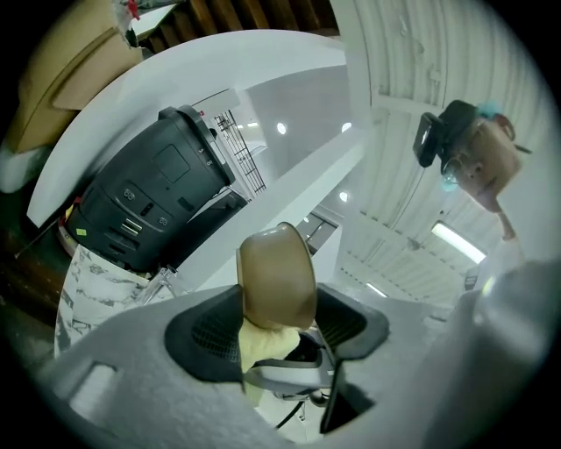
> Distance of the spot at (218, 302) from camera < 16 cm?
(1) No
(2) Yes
(2) Yes
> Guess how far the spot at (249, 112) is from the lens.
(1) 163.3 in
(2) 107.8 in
(1) 163.3 in
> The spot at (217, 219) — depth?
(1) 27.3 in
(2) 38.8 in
(2) 38.8 in
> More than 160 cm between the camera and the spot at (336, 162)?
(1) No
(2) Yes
(1) No
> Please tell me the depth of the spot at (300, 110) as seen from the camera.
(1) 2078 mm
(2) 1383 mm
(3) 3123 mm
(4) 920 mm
(3) 3123 mm
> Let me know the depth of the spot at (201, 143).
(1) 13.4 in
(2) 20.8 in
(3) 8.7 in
(2) 20.8 in
